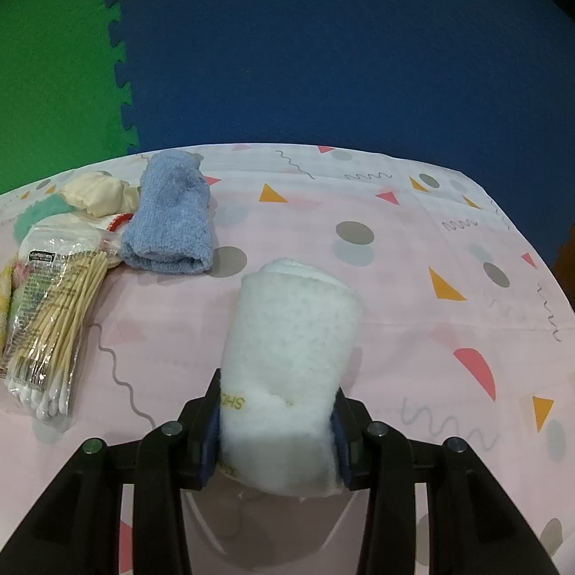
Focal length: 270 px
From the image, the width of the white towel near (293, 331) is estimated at 42 millimetres.
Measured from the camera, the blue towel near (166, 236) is 149 millimetres away.
